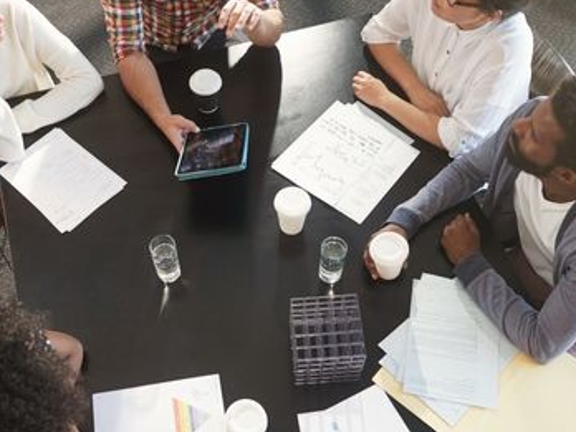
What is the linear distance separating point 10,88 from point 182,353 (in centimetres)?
114

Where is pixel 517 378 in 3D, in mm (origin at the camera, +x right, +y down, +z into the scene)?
(497, 352, 1445)

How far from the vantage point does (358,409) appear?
1398 mm

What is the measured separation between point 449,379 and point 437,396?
1.9 inches

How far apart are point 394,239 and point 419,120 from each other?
439 mm

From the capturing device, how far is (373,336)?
1.48 m

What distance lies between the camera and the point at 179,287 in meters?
1.55

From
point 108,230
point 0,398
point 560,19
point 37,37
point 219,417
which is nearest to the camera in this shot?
point 0,398

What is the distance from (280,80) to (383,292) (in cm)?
73

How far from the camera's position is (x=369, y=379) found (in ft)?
4.70

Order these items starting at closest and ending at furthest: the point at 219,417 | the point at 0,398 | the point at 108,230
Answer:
1. the point at 0,398
2. the point at 219,417
3. the point at 108,230

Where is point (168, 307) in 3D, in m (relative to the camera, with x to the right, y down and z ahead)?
(-0.28, 0.21, 1.52)

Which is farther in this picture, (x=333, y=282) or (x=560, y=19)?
(x=560, y=19)

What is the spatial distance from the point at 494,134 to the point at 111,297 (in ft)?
3.41

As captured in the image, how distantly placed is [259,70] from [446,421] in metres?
1.11

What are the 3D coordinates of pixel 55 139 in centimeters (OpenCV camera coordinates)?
(-65, -21, 182)

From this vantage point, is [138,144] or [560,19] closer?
[138,144]

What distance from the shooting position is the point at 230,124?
178 centimetres

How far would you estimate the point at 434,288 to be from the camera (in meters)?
1.55

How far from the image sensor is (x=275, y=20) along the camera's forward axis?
2040 mm

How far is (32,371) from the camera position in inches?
46.4

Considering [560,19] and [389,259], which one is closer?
[389,259]

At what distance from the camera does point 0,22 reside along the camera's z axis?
1.83 meters
